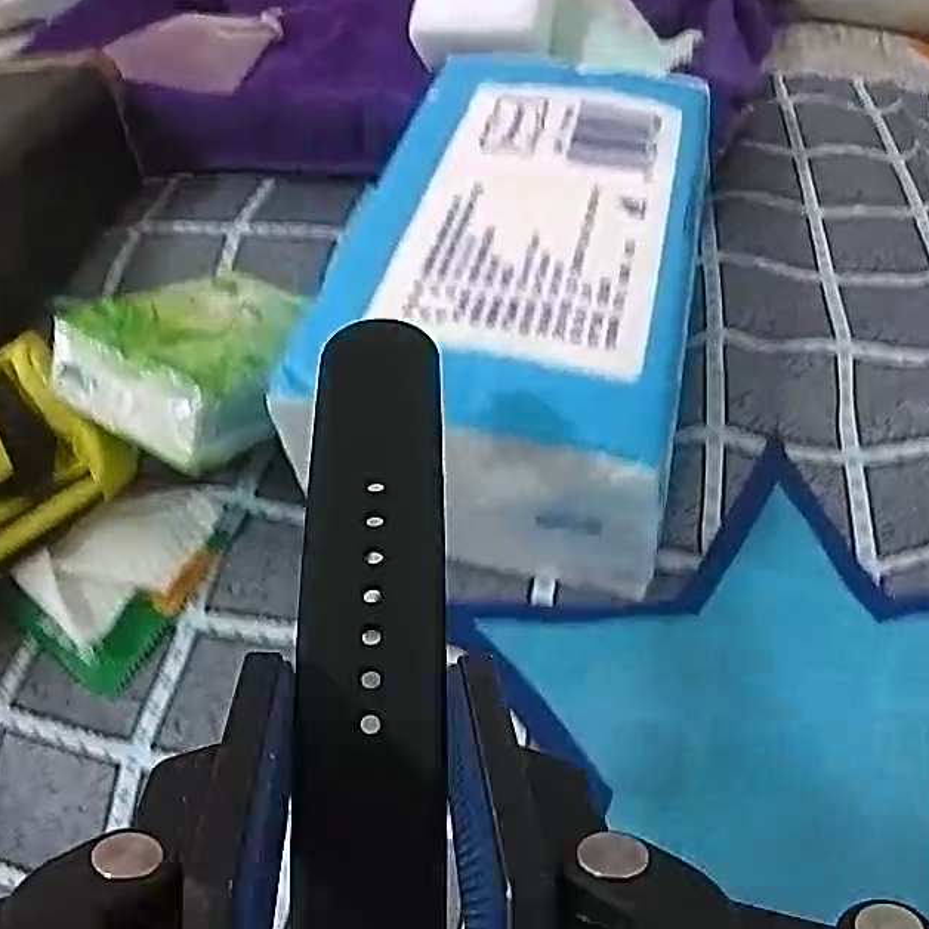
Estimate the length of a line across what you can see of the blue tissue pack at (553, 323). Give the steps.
True size ≈ 8.8 cm
Edges: (318, 288), (685, 343)
Apparent size = √((685 − 318)² + (343 − 288)²) = 371 px
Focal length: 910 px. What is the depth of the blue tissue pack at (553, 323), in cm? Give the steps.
Distance = focal length × true size ÷ apparent size = 910 × 8.8 ÷ 371 = 21.6 cm
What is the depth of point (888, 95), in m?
0.343
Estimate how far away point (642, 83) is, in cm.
26.0
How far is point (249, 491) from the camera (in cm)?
25.5
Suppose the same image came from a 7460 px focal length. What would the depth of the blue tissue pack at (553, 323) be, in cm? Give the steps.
Distance = focal length × true size ÷ apparent size = 7460 × 8.8 ÷ 371 = 176.9 cm
